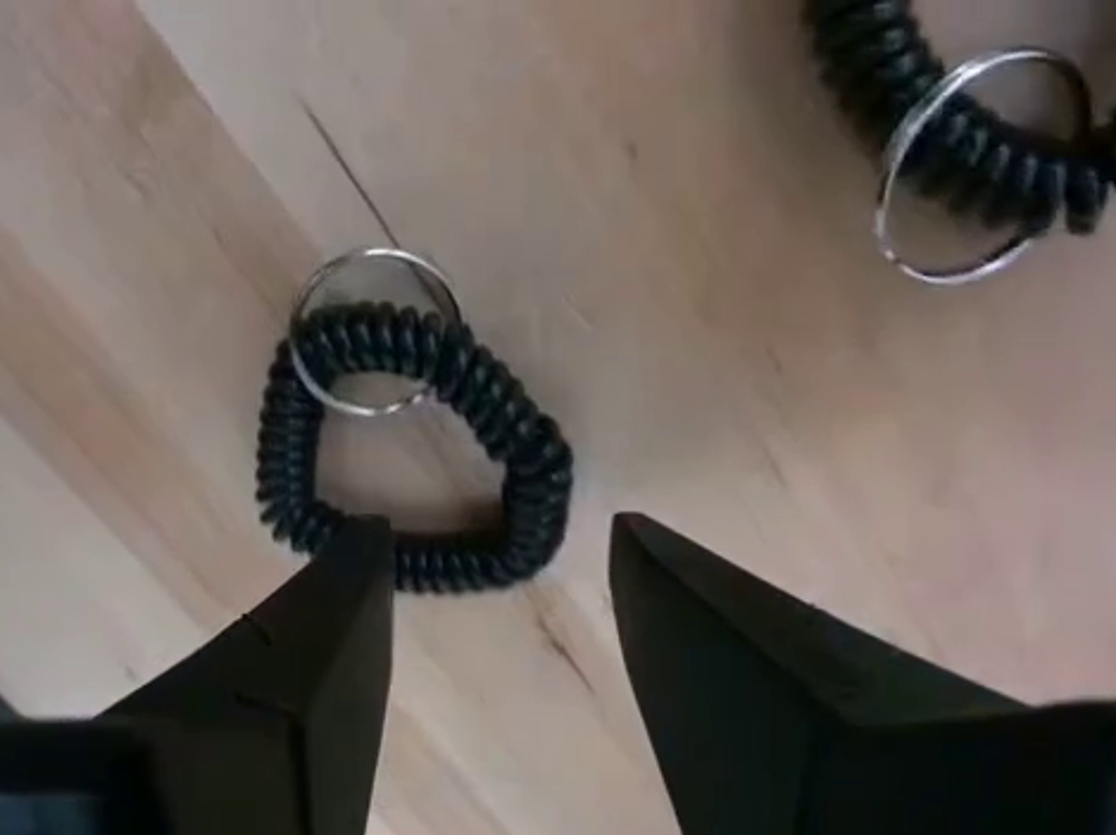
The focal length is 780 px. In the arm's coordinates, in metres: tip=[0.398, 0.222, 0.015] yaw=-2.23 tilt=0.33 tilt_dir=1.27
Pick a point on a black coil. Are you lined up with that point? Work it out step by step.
Black coil: at (1014, 177)
Going straight down, the gripper lands at: (534, 520)
Error right in the picture: about 0.048 m
Error up in the picture: about 0.052 m
Picture right, in the arm's axes = (cos(yaw), sin(yaw)) = (cos(-2.23), sin(-2.23)) = (-0.612, -0.790)
Picture up, in the arm's axes = (-sin(yaw), cos(yaw)) = (0.790, -0.612)
Move = error right * picture right + error up * picture up = 0.048 * (-0.612, -0.790) + 0.052 * (0.790, -0.612) = (0.012, -0.070) m
Goal = tip + move = (0.398, 0.222) + (0.012, -0.070) = (0.410, 0.152) m
Distance to move = sqrt(0.012^2 + (-0.070)^2) = 0.071 m
Lined up (within 0.02 m)? 0.071 >= 0.02, so no
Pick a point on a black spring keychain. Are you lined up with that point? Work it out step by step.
Black spring keychain: at (355, 336)
Going straight down, the gripper lands at: (534, 520)
Error right in the picture: about -0.027 m
Error up in the picture: about 0.027 m
Picture right, in the arm's axes = (cos(yaw), sin(yaw)) = (cos(-2.23), sin(-2.23)) = (-0.612, -0.790)
Picture up, in the arm's axes = (-sin(yaw), cos(yaw)) = (0.790, -0.612)
Move = error right * picture right + error up * picture up = -0.027 * (-0.612, -0.790) + 0.027 * (0.790, -0.612) = (0.038, 0.005) m
Goal = tip + move = (0.398, 0.222) + (0.038, 0.005) = (0.436, 0.227) m
Distance to move = sqrt(0.038^2 + 0.005^2) = 0.038 m
Lined up (within 0.02 m)? 0.038 >= 0.02, so no
